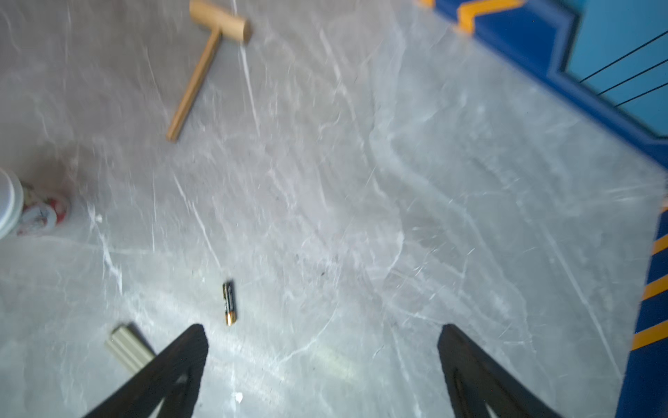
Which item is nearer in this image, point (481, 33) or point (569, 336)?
point (569, 336)

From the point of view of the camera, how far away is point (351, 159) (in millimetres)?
326

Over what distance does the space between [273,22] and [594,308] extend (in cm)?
61.4

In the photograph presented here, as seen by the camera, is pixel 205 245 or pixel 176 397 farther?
pixel 205 245

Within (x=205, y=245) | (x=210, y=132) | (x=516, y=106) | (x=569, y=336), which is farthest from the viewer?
(x=516, y=106)

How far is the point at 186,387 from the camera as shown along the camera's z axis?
8.0 centimetres

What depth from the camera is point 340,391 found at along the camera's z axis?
28.0cm

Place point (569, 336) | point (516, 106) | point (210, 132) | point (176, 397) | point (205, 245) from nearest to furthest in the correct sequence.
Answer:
1. point (176, 397)
2. point (205, 245)
3. point (210, 132)
4. point (569, 336)
5. point (516, 106)

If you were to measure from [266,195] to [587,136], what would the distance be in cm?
53.2

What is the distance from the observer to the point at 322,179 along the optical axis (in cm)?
31.6

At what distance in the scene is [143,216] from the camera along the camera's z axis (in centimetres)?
27.9

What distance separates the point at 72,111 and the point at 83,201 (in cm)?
10.7

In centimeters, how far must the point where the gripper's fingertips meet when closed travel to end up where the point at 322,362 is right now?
22.8

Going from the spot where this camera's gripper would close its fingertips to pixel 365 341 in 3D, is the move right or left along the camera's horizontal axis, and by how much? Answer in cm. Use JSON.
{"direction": "right", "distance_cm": 5.1}

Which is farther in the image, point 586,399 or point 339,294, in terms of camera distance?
point 586,399

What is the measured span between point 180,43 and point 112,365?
1.228 ft

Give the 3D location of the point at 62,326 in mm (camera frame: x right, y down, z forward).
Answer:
(-283, 125, 252)

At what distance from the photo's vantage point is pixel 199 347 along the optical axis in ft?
0.285

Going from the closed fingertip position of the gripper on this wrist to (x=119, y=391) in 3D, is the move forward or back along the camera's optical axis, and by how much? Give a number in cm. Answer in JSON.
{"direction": "back", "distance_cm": 3.3}

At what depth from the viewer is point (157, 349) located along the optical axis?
261 mm

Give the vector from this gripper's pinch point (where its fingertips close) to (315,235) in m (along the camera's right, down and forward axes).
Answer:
(-0.012, -0.011, 0.209)

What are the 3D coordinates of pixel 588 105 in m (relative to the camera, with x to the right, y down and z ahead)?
(0.453, -0.157, 0.403)

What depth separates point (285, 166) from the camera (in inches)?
12.28

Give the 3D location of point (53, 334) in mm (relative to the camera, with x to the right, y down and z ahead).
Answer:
(-291, 132, 250)

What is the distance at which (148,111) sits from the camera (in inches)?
11.73

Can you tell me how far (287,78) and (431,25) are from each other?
25.7cm

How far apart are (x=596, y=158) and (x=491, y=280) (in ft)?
0.929
